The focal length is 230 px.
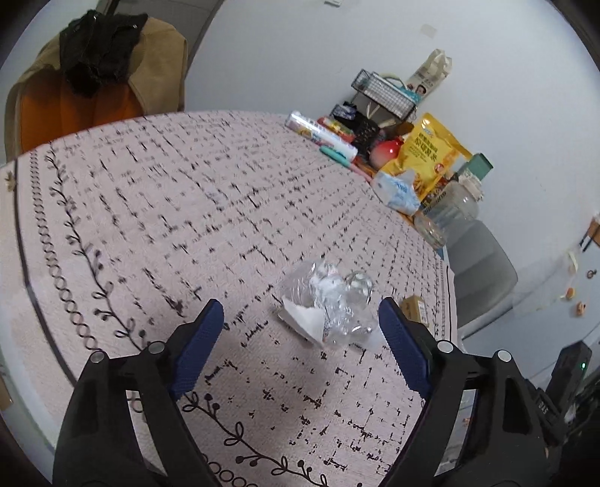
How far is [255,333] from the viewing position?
179 mm

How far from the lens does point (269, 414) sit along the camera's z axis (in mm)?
137

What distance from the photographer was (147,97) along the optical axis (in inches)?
14.31

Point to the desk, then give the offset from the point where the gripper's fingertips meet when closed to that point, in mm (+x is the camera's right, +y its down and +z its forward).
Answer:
[149,224], offset (-141, -50, 55)

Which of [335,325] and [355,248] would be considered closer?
[335,325]

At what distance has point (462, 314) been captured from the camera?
62.5cm

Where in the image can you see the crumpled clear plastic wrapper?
(333, 295)

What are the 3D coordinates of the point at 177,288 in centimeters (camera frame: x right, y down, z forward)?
(-9.9, 3.9, 16.7)

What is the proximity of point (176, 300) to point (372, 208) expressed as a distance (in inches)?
17.01

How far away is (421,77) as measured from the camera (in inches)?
25.39

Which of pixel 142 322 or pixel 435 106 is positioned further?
pixel 435 106

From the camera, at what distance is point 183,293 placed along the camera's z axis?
0.17 metres

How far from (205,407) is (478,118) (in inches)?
46.18

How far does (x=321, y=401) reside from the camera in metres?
0.16

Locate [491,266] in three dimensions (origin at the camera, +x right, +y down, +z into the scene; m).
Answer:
(0.744, 0.100, 0.659)

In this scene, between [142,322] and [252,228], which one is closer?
[142,322]

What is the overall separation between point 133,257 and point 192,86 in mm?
1706

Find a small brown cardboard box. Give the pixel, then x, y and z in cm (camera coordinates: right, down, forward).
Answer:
(414, 306), at (15.9, 9.1, 28.1)

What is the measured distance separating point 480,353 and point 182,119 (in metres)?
1.54

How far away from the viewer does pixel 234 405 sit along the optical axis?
0.427 feet
